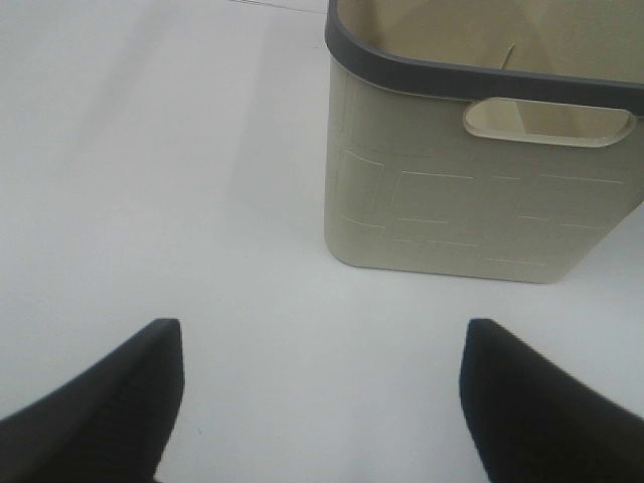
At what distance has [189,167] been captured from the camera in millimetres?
488

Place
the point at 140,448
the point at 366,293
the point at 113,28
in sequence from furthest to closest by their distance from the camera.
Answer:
the point at 113,28 > the point at 366,293 > the point at 140,448

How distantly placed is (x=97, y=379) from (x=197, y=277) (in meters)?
0.33

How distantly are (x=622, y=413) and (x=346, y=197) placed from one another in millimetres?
280

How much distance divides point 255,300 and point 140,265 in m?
0.10

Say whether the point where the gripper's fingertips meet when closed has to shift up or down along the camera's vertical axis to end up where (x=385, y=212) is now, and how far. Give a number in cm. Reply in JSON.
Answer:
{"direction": "up", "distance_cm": 3.9}

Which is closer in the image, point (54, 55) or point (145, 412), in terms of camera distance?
point (145, 412)

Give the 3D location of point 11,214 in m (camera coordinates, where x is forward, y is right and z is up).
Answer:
(0.441, -0.269, 0.008)

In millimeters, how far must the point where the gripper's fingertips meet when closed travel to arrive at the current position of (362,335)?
278

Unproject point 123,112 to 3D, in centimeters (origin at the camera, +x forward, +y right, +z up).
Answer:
(52.9, -20.8, 11.7)

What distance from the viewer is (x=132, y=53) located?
0.59m

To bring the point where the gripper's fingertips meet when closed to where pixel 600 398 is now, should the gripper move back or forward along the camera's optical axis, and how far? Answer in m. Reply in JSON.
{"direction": "back", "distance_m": 0.036}

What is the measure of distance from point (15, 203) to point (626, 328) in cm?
52.6

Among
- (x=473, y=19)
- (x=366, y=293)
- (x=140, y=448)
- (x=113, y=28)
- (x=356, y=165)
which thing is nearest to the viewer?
(x=140, y=448)

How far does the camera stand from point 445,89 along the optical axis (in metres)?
0.25

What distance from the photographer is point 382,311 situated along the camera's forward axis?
1.329 feet

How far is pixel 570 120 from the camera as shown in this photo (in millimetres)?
411

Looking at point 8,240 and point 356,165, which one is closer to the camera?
point 356,165

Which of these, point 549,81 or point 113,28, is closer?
point 549,81

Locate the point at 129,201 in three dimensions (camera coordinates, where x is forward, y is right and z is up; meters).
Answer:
(0.457, -0.174, 0.020)

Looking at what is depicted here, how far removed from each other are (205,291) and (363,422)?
0.521 feet

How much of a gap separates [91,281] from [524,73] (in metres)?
0.35

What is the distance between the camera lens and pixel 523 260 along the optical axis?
39.2 centimetres

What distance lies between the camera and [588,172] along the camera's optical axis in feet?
0.98

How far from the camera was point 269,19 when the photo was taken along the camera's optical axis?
65.9 centimetres

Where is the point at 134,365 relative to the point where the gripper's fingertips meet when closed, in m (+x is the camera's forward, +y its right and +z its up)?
(-0.028, -0.034, 0.005)

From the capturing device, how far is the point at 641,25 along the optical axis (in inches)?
13.55
